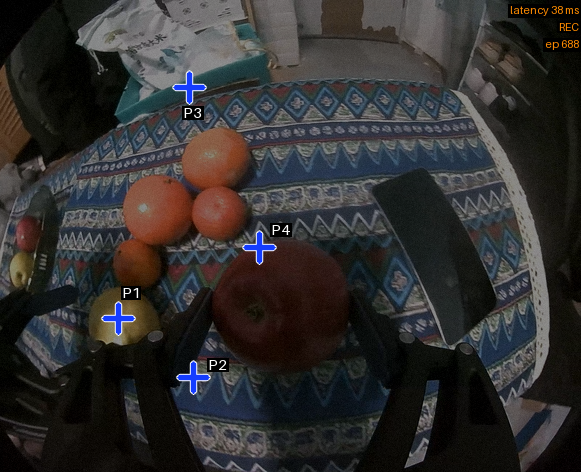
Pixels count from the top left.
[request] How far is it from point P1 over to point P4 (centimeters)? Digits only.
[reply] 12.2
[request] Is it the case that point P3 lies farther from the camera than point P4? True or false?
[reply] True.
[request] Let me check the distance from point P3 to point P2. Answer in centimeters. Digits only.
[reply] 47.8
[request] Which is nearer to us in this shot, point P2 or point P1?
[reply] point P1
